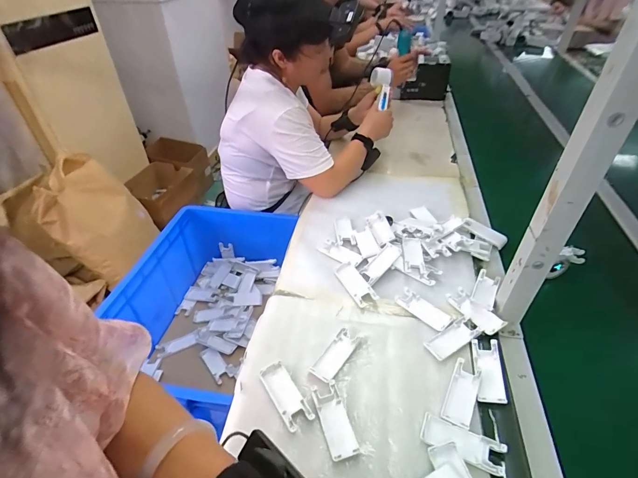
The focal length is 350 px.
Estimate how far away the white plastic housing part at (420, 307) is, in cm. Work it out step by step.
Opposite edges: (396, 295), (445, 327)
Actual size ~ 10.8 cm
Size in pixels = sqrt((445 - 396)**2 + (327 - 295)**2) = 59 px
Distance from the camera = focal length * actual size / size in pixels = 350 * 10.8 / 59 = 64.1 cm
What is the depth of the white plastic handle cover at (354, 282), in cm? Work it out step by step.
Opposite edges: (337, 267), (365, 305)
Actual size ~ 9.3 cm
Size in pixels = sqrt((365 - 337)**2 + (305 - 267)**2) = 47 px
Distance from the camera = focal length * actual size / size in pixels = 350 * 9.3 / 47 = 69.3 cm
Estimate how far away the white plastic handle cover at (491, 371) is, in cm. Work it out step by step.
Opposite edges: (491, 339), (499, 404)
Actual size ~ 10.3 cm
Size in pixels = sqrt((499 - 491)**2 + (404 - 339)**2) = 65 px
Distance from the camera = focal length * actual size / size in pixels = 350 * 10.3 / 65 = 55.5 cm
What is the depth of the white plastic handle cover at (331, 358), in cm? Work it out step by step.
Opposite edges: (350, 335), (317, 378)
Actual size ~ 8.8 cm
Size in pixels = sqrt((350 - 317)**2 + (378 - 335)**2) = 54 px
Distance from the camera = focal length * actual size / size in pixels = 350 * 8.8 / 54 = 57.0 cm
